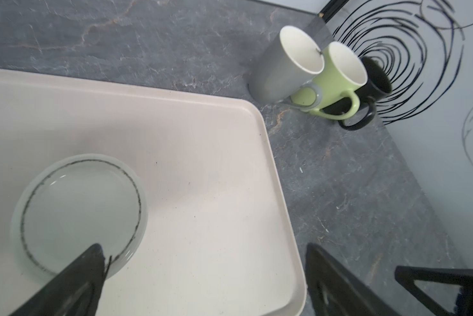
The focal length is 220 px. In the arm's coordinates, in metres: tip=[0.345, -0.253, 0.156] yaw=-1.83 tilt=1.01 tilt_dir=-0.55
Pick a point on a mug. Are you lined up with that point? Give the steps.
Mug: at (280, 73)
Going straight down, the gripper lands at: (143, 253)
Gap right in the image ≈ 0.155 m
Gap up in the image ≈ 0.213 m
Image right, in the arm's axes = (cos(yaw), sin(yaw)) = (cos(-1.83), sin(-1.83)) = (-0.256, -0.967)
Image up, in the arm's axes = (-sin(yaw), cos(yaw)) = (0.967, -0.256)
Move = gap right * image right + gap up * image up = 0.155 * (-0.256, -0.967) + 0.213 * (0.967, -0.256) = (0.166, -0.204) m
Target = tip + move = (0.345, -0.253) + (0.166, -0.204) = (0.511, -0.457) m
Distance to move = sqrt(0.166^2 + (-0.204)^2) = 0.263 m
Lined up (within 0.02 m)? 0.263 >= 0.02, so no
